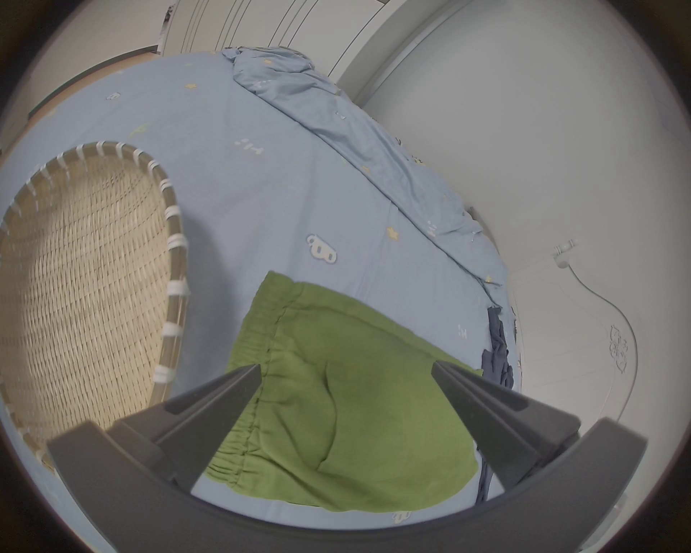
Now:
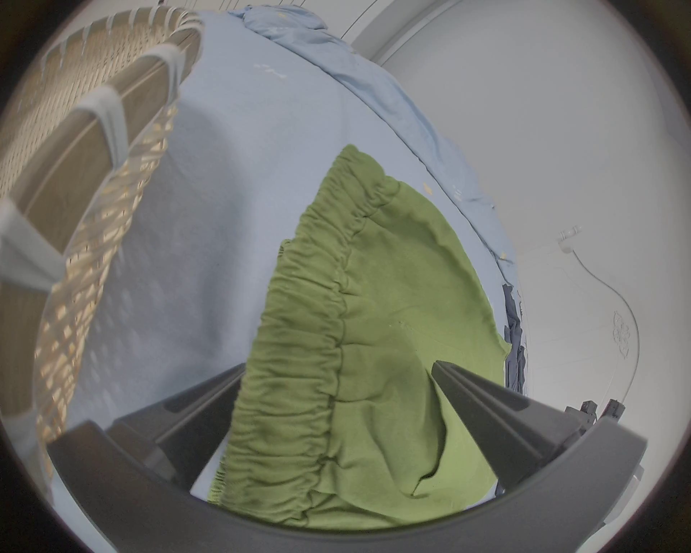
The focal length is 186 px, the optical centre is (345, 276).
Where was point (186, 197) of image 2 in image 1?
[192, 290]
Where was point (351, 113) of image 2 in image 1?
[320, 175]
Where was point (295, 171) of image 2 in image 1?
[259, 259]
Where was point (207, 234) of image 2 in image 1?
[206, 313]
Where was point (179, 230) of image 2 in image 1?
[191, 311]
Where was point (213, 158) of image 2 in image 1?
[205, 258]
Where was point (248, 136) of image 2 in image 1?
[227, 234]
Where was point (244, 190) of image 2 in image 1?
[225, 281]
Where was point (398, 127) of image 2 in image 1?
[372, 173]
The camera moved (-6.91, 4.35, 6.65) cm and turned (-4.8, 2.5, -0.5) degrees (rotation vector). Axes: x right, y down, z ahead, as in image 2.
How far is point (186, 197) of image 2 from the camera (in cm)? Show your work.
Match in image 1: (192, 290)
Lens distortion: too large to triangulate
Depth by eye: about 7.8 cm
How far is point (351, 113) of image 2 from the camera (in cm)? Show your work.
Match in image 1: (320, 175)
Lens distortion: too large to triangulate
Depth by eye: about 24.1 cm
